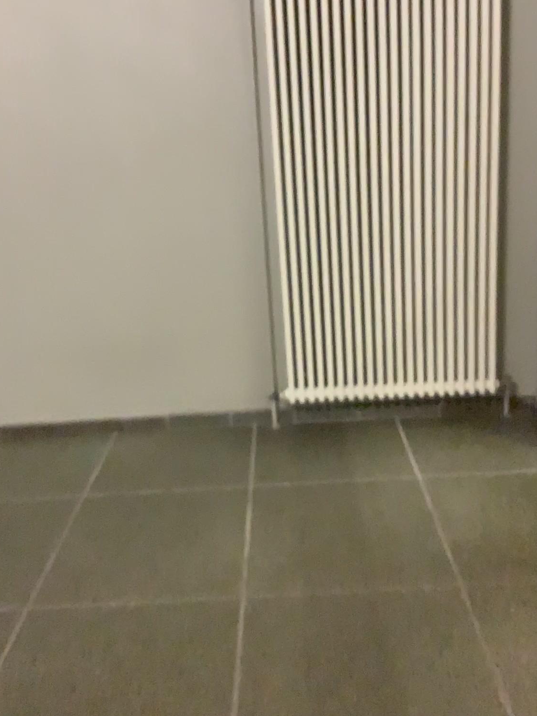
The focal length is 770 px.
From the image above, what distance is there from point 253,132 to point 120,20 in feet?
2.36

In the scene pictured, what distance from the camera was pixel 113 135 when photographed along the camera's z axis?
132 inches

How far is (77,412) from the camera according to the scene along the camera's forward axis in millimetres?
3752

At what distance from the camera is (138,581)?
8.35 ft

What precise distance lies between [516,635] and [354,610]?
1.49 feet

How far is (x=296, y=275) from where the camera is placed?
344cm

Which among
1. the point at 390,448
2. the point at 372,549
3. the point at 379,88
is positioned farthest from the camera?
the point at 390,448

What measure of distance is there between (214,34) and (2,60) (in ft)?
3.01

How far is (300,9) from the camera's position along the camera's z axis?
10.1ft

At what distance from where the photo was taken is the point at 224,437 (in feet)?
11.9

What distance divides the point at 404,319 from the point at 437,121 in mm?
868

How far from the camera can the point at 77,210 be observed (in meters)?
3.46

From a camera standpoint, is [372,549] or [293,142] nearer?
[372,549]

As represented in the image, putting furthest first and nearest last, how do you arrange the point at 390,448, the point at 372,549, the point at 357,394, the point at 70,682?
the point at 357,394, the point at 390,448, the point at 372,549, the point at 70,682

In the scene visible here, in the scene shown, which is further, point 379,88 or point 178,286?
point 178,286

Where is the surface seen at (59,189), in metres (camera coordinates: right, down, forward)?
(-0.94, -0.75, 3.44)

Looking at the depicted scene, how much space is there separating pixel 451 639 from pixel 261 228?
1955 millimetres

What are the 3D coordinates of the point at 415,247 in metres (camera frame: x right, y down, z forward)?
(0.64, -0.49, 3.37)

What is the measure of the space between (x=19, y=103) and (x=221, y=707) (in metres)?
2.57

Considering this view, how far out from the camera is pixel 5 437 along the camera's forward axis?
376cm

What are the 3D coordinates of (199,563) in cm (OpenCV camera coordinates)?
(-23, 68, 262)

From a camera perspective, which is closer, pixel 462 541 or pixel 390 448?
pixel 462 541

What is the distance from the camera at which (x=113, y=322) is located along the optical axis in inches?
142
